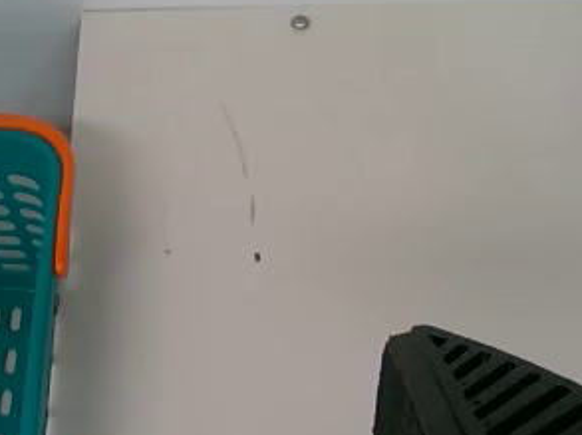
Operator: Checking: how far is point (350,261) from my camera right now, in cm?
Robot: Approx. 50.5 centimeters.
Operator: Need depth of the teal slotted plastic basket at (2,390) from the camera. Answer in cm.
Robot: Approx. 58.3 centimeters.
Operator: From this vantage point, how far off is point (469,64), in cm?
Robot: Approx. 60.2 centimeters.
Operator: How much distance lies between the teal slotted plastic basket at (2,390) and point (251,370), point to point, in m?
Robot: Approx. 0.241 meters.
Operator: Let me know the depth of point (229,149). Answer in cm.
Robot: Approx. 54.7 centimeters.
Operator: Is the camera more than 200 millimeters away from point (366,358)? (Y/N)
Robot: Y.
